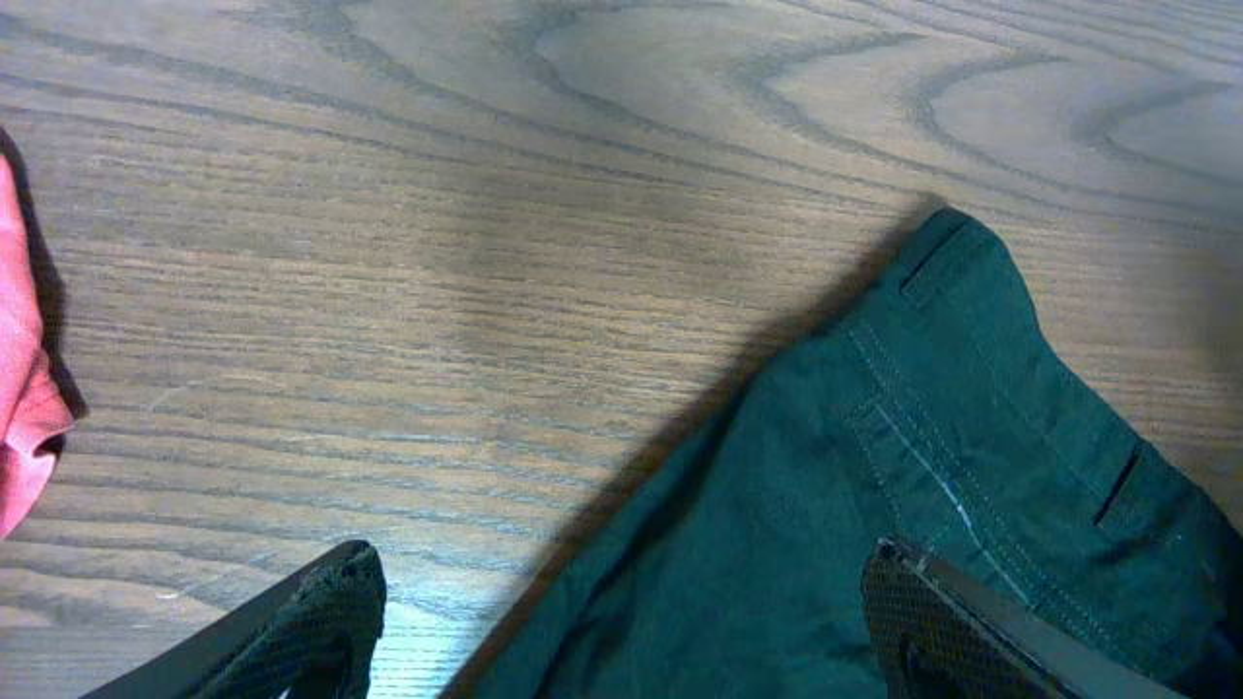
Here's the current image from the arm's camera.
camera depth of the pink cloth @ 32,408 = 22.1cm.
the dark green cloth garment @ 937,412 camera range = 28.9cm.
